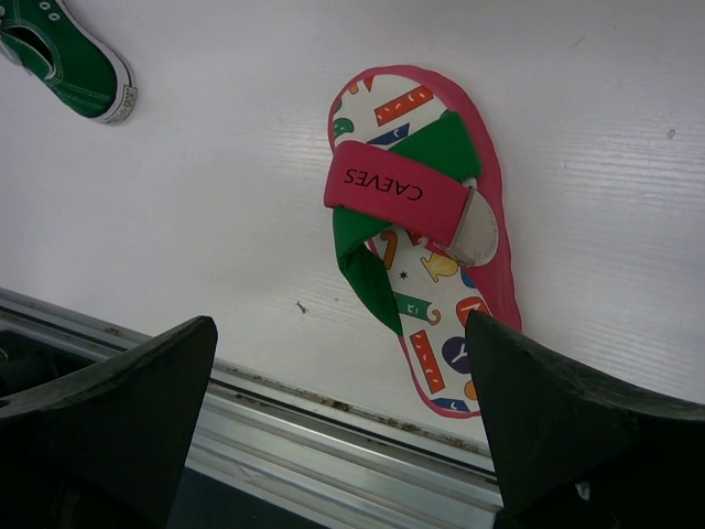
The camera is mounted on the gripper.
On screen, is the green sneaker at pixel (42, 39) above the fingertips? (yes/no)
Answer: Yes.
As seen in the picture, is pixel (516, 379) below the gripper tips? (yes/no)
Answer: Yes.
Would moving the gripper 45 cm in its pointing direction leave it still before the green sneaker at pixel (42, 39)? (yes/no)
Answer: No.
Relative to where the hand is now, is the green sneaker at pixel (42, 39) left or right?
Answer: Left.
